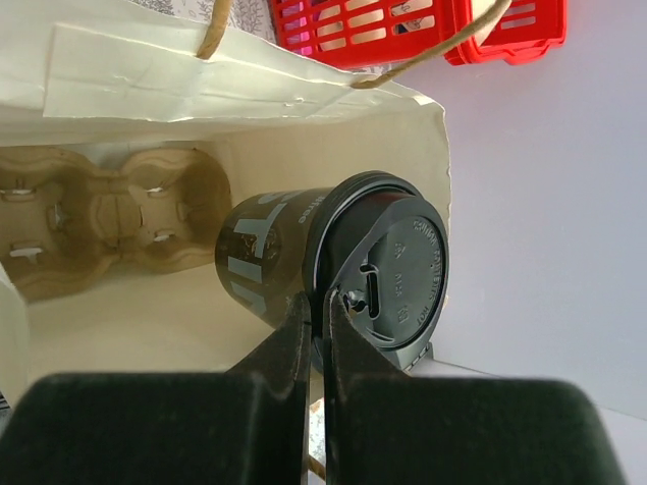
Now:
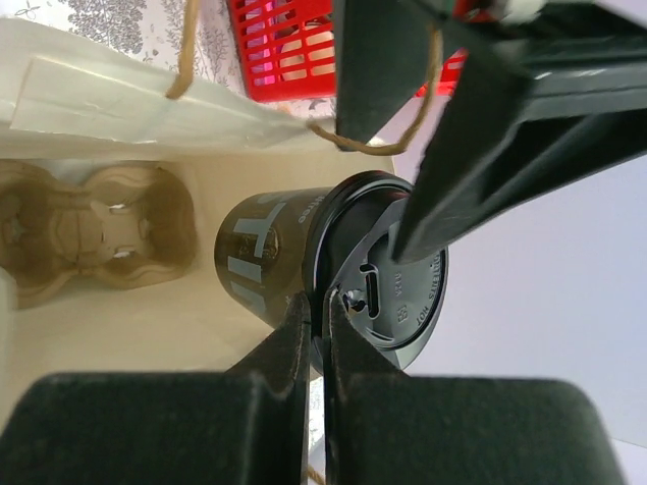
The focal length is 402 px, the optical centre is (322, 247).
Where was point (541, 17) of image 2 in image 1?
out of view
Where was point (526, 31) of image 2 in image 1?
moved
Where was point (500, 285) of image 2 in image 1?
[552, 264]
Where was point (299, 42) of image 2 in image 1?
[337, 6]
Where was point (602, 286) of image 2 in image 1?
out of view
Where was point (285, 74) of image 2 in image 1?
[323, 44]
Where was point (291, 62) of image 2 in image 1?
[329, 30]
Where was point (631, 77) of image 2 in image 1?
out of view
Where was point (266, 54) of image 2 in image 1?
[302, 23]
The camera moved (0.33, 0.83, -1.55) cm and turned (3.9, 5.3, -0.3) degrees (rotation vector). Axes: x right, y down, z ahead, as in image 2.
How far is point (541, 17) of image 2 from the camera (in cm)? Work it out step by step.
Same point in image 1: out of view, so can't triangulate
Estimated depth ~ 9.7 cm
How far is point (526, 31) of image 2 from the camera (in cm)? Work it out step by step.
Same point in image 1: it moved, so can't triangulate
Estimated depth ~ 9.0 cm
